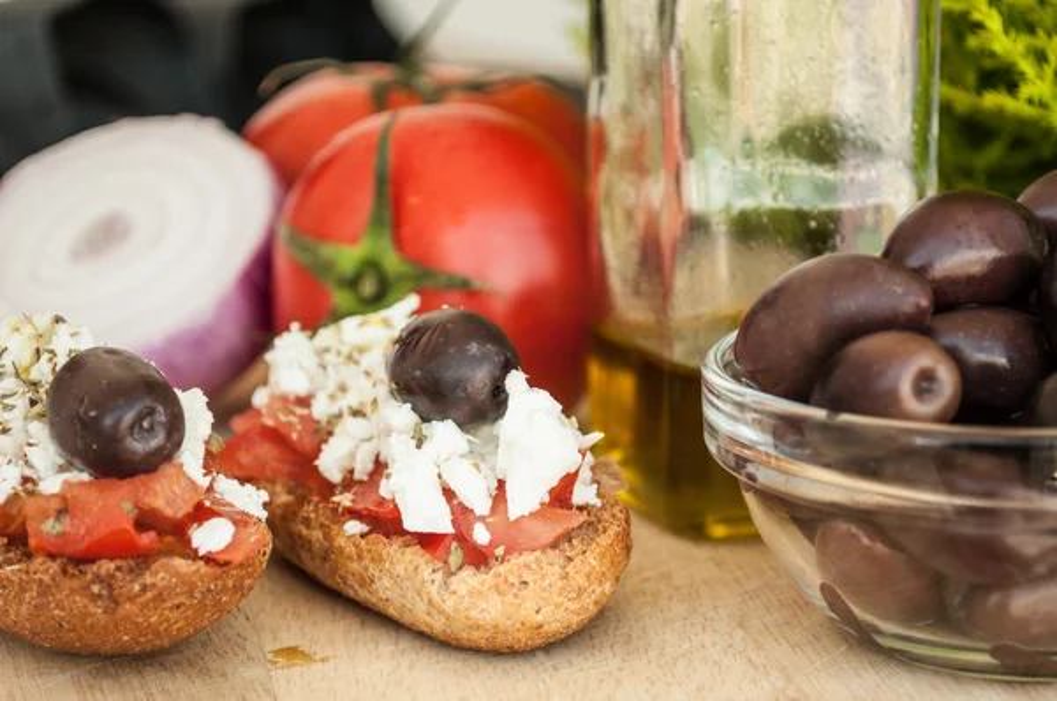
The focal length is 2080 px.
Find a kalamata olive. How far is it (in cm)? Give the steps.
Location: (825, 317)
Edges: (737, 361), (915, 273)
Size in the image = √((915 − 737)² + (361 − 273)²) = 199 px
Physical size ≈ 3.0 cm
Distance = focal length × physical size ÷ size in the image = 2080 × 3.0 ÷ 199 = 31.4 cm
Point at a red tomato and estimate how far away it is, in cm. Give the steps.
Location: (384, 92)
Edges: (247, 124), (568, 99)
Size in the image = √((568 − 247)² + (124 − 99)²) = 322 px
Physical size ≈ 7.8 cm
Distance = focal length × physical size ÷ size in the image = 2080 × 7.8 ÷ 322 = 50.4 cm
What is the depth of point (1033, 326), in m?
0.316
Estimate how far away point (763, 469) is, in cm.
32.3
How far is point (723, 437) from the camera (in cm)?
33.3
